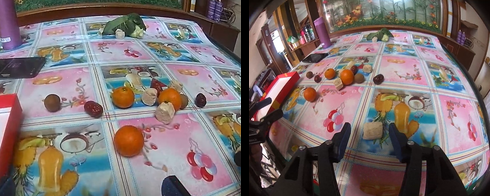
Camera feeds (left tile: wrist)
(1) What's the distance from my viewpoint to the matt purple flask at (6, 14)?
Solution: ~15 in
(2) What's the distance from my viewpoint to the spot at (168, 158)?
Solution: ~8 in
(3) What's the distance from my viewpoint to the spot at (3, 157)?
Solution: ~5 in
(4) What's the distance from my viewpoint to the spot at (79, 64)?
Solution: ~14 in
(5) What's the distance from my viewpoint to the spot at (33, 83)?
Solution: ~11 in
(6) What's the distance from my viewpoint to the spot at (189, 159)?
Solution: ~8 in
